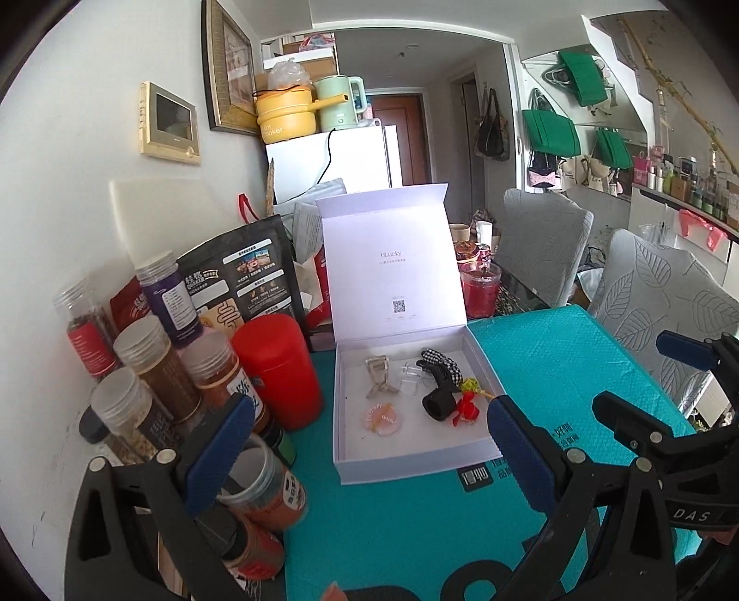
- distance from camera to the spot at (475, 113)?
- Depth: 2312 millimeters.
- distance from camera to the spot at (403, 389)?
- Depth: 421 millimeters.
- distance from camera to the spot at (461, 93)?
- Depth: 2337 millimeters.
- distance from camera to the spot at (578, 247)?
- Depth: 666 millimeters.
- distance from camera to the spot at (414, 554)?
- Depth: 215 millimeters.
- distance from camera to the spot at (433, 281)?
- Depth: 461 millimeters.
